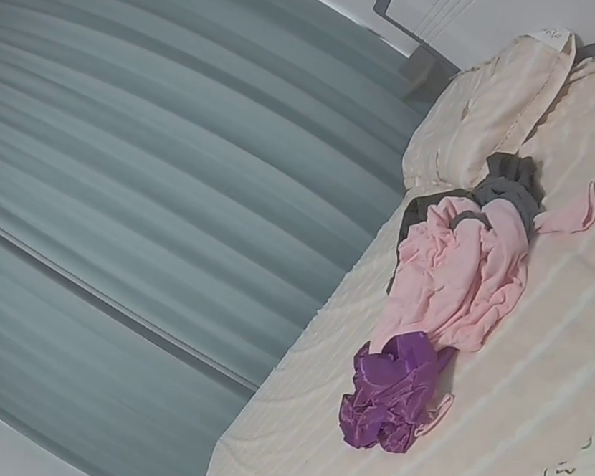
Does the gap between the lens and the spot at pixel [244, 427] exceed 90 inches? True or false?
false

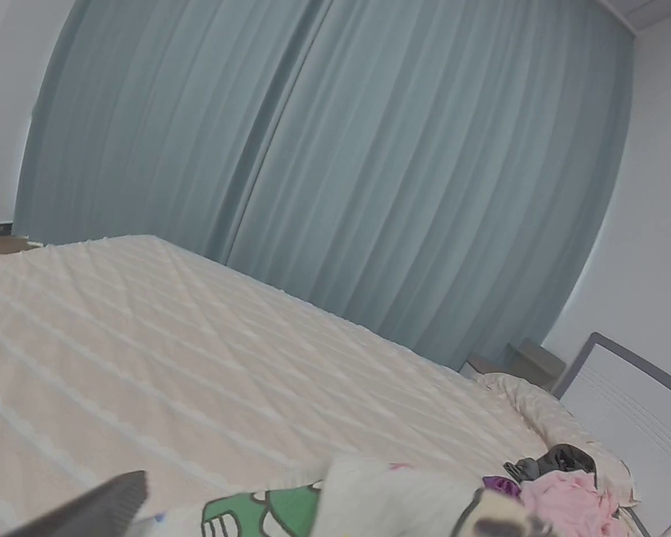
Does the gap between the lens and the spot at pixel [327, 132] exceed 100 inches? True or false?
false

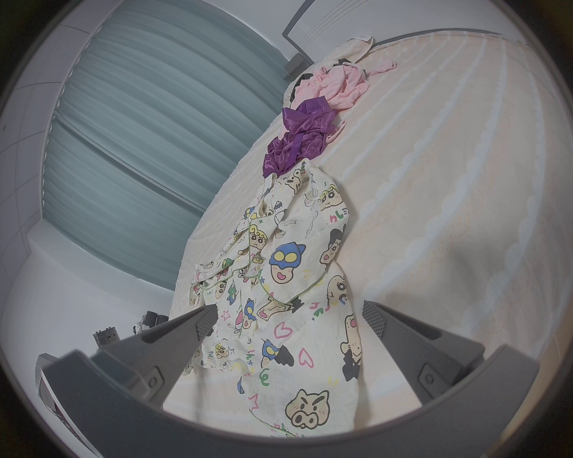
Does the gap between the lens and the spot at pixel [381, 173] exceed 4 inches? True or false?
true

